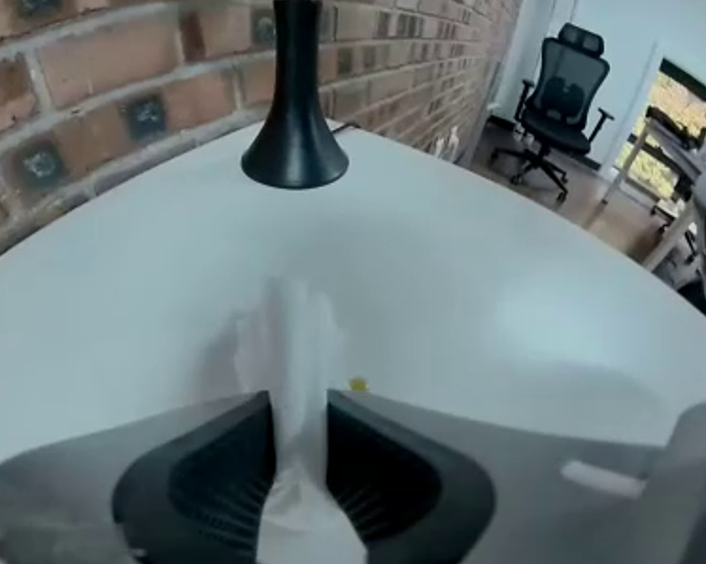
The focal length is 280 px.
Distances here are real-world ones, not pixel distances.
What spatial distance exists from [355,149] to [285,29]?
0.452ft

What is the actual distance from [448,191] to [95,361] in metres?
0.284

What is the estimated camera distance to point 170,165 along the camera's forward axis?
214mm

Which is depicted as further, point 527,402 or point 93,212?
point 93,212

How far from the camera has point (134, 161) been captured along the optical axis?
192 millimetres

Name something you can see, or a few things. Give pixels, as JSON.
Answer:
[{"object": "tissue", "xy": [293, 342]}]

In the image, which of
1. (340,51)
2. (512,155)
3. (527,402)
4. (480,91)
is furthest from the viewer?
(512,155)

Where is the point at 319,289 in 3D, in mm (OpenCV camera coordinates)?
(-18, 4, 160)

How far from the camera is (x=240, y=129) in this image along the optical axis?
10.83 inches

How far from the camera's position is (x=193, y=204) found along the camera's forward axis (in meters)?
0.186

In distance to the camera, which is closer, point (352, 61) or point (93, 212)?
point (93, 212)

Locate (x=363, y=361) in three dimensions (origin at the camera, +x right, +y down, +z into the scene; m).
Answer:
(0.005, 0.038, 0.138)

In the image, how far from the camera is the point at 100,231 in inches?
6.01

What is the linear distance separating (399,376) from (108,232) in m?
0.210

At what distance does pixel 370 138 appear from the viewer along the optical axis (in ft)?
0.978

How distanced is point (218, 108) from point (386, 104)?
0.441 m

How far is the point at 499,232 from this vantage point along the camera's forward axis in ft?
0.729

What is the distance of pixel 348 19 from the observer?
321 millimetres
